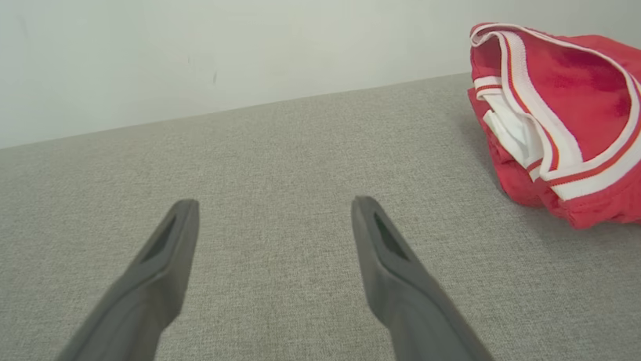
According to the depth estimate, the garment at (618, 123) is 22.5 cm from the camera.
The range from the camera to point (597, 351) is 17.6 cm.
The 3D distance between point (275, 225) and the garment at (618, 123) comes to 20.8 cm.
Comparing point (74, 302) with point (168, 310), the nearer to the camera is point (168, 310).
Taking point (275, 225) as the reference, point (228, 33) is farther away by 32.8 cm.
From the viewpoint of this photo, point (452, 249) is 22.7 cm away.
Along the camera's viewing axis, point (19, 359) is 19.0 cm out.
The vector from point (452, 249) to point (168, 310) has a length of 18.2 cm.
